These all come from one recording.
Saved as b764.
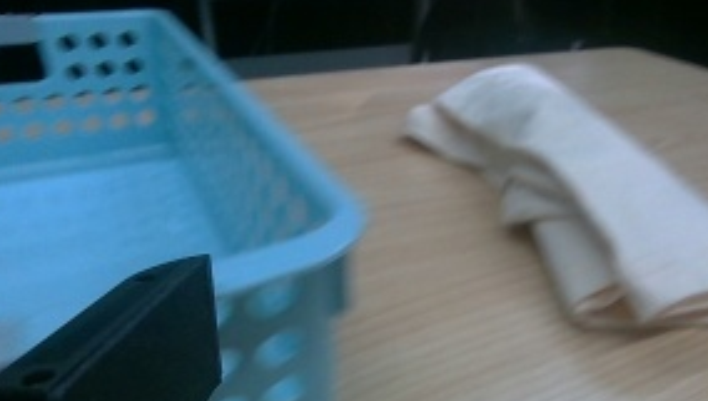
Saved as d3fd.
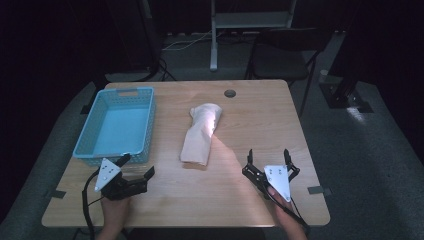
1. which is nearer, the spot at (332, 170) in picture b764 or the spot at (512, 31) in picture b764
The spot at (332, 170) in picture b764
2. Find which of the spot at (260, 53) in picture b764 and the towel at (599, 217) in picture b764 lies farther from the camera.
The spot at (260, 53) in picture b764
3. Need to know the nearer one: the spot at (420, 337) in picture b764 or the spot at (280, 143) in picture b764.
The spot at (280, 143) in picture b764
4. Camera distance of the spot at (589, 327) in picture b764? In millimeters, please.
206 millimetres
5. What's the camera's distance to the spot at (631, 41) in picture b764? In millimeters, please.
1506 millimetres
